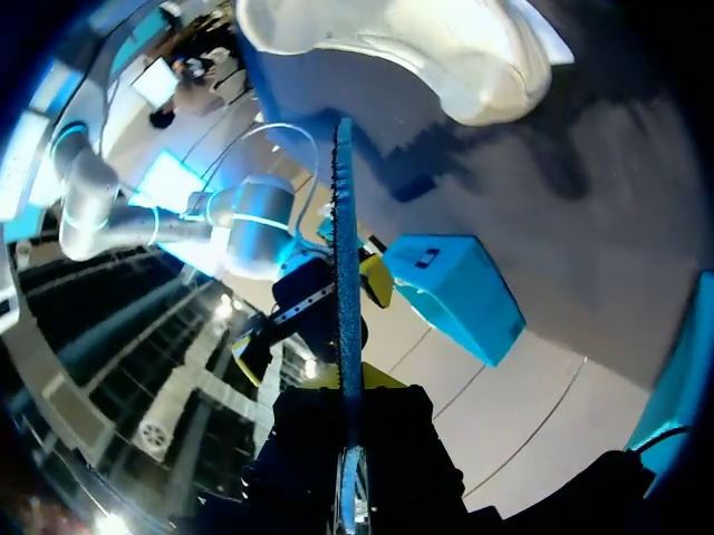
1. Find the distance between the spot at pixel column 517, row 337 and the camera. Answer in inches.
about 18 in
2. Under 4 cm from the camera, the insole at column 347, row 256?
no
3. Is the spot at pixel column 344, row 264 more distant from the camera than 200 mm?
no
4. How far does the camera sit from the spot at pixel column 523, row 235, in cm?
about 28 cm
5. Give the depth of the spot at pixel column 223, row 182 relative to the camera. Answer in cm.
about 174 cm
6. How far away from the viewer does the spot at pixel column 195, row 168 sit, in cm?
about 158 cm
